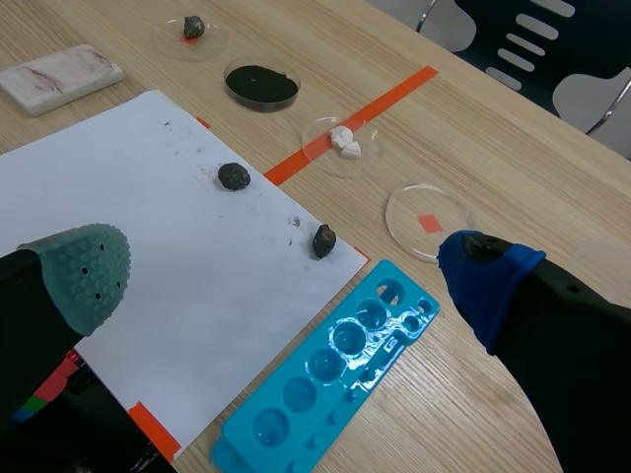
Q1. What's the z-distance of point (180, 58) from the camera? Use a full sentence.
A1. From the lens, point (180, 58) is about 46 cm away.

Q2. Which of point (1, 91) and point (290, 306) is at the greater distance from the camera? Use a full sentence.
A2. When point (1, 91) and point (290, 306) are compared by camera distance, the farther is point (1, 91).

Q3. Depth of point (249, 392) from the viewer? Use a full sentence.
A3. From where the picture was taken, point (249, 392) is about 27 cm away.

